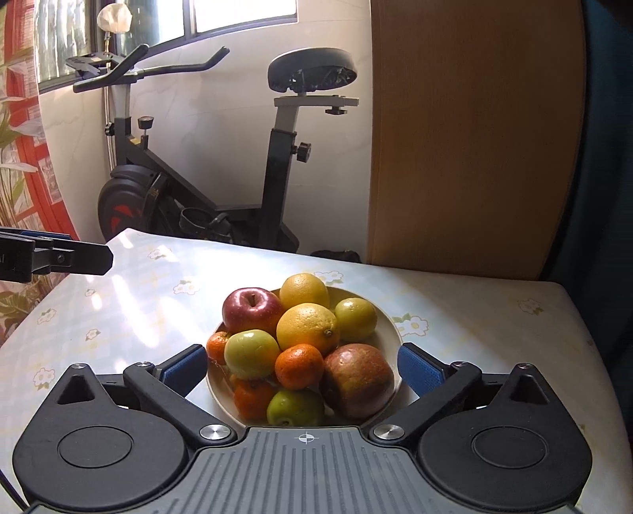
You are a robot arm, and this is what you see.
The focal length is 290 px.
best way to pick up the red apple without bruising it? Grip gently around its sides
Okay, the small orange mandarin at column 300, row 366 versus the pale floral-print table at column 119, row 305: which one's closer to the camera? small orange mandarin
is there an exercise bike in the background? Yes, there's one by the wall behind the table.
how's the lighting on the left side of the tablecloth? It's bright there, with shiny glare streaks on the cloth.
